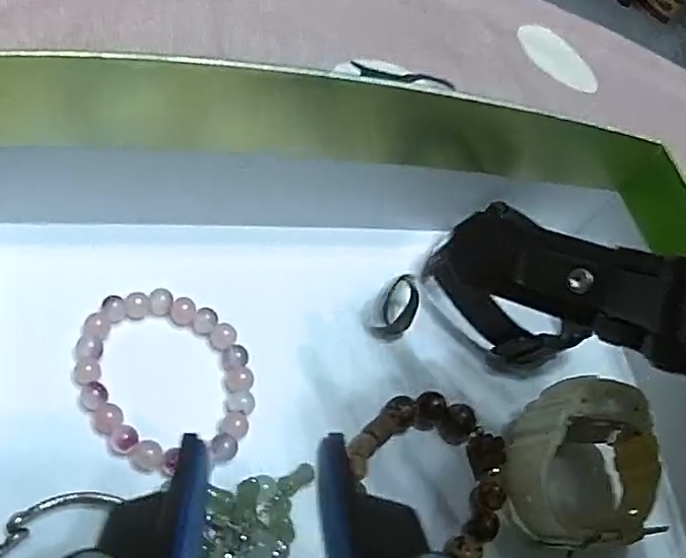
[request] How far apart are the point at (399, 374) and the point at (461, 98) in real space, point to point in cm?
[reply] 9.4cm
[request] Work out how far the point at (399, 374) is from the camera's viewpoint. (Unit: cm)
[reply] 21.3cm
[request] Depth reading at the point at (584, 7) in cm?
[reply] 182.8cm
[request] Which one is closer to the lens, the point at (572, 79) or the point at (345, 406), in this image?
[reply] the point at (345, 406)
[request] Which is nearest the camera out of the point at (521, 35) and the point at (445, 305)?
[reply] the point at (445, 305)
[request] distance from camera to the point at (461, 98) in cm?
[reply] 19.2cm
